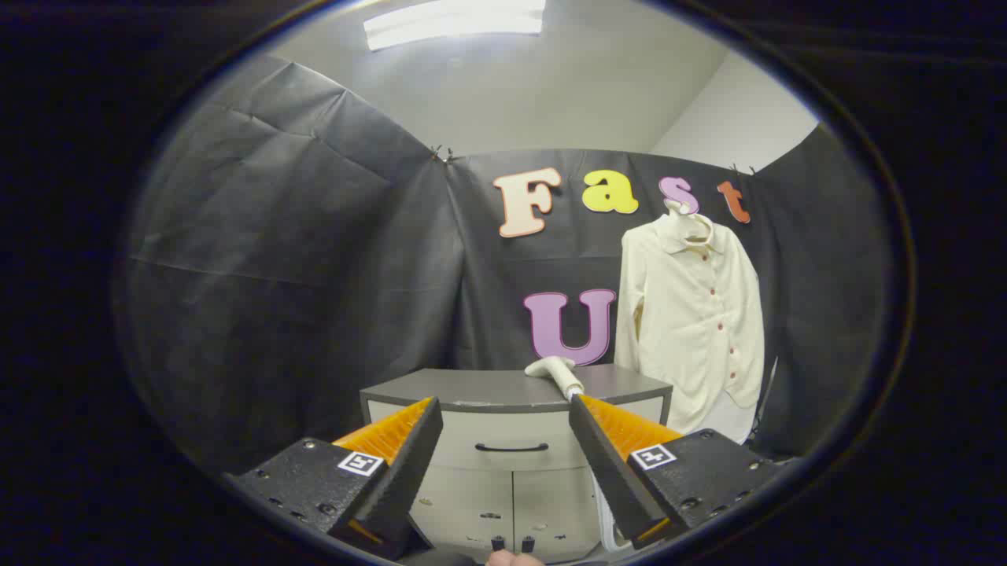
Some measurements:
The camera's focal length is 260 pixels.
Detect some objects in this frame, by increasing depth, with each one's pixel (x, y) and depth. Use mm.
1. white button-up shirt: [689, 317], 495 mm
2. purple letter U: [545, 308], 910 mm
3. purple letter s: [677, 189], 929 mm
4. yellow letter a: [608, 191], 953 mm

